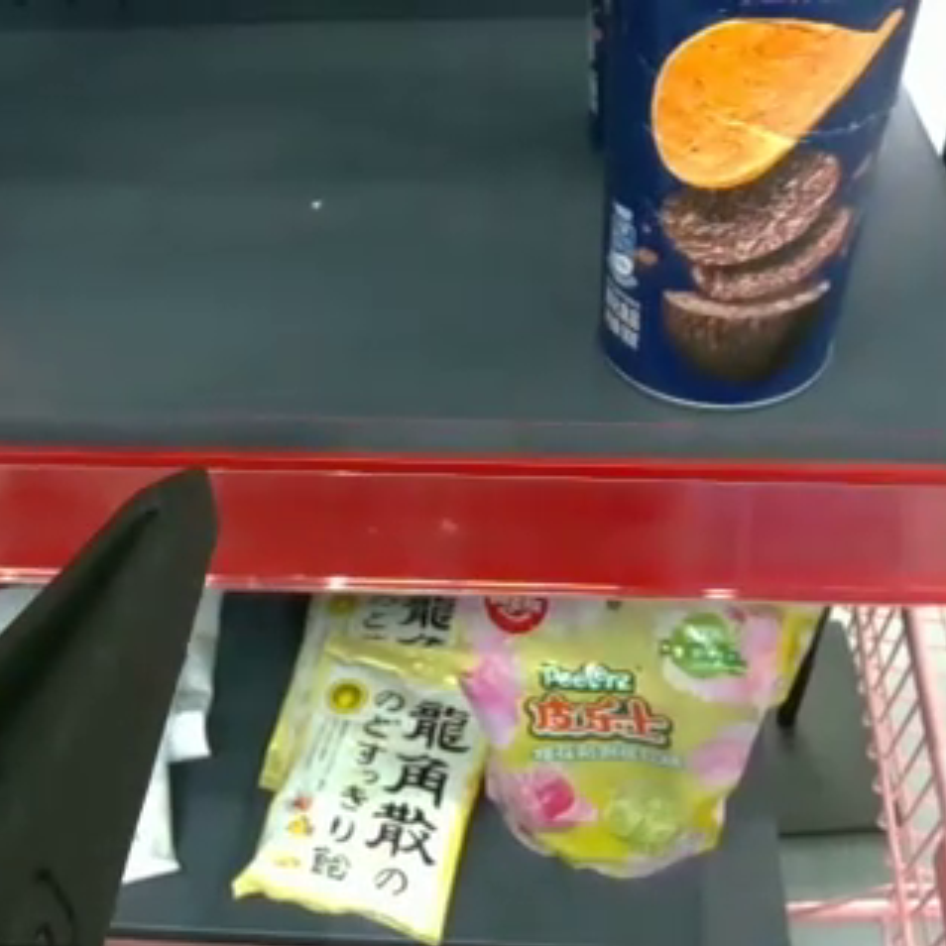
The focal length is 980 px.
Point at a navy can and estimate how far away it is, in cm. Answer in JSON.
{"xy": [748, 84], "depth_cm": 19.9}
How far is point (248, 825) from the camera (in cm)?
62.5
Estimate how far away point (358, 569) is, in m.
0.270
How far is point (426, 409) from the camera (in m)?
0.263
